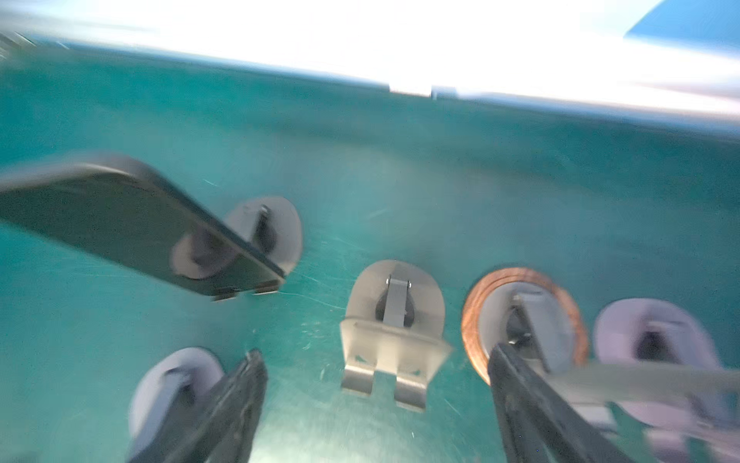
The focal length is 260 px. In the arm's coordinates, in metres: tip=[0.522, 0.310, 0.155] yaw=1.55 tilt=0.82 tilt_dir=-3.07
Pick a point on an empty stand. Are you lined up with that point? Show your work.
Empty stand: at (394, 333)
Going straight down, the gripper lands at: (377, 346)
Gap right in the picture ≈ 0.010 m
Gap up in the picture ≈ 0.007 m
Picture right, in the arm's axes = (cos(yaw), sin(yaw)) = (cos(1.55), sin(1.55)) = (0.021, 1.000)
Picture up, in the arm's axes = (-sin(yaw), cos(yaw)) = (-1.000, 0.021)
Move = gap right × picture right + gap up × picture up = 0.010 × (0.021, 1.000) + 0.007 × (-1.000, 0.021) = (-0.007, 0.010) m
New position = tip + move = (0.522, 0.310) + (-0.007, 0.010) = (0.515, 0.320) m
Distance to move = √((-0.007)² + 0.010²) = 0.012 m
Lined up (within 0.02 m)? 0.012 < 0.02, so yes
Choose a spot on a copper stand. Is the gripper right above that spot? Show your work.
Copper stand: at (472, 320)
Going straight down, the gripper lands at: (377, 346)
Gap right in the picture ≈ 0.072 m
Gap up in the picture ≈ 0.009 m
Picture right, in the arm's axes = (cos(yaw), sin(yaw)) = (cos(1.55), sin(1.55)) = (0.021, 1.000)
Picture up, in the arm's axes = (-sin(yaw), cos(yaw)) = (-1.000, 0.021)
Move = gap right × picture right + gap up × picture up = 0.072 × (0.021, 1.000) + 0.009 × (-1.000, 0.021) = (-0.007, 0.072) m
New position = tip + move = (0.522, 0.310) + (-0.007, 0.072) = (0.515, 0.382) m
Distance to move = √((-0.007)² + 0.072²) = 0.072 m
Lined up (within 0.02 m)? 0.072 ≥ 0.02, so no
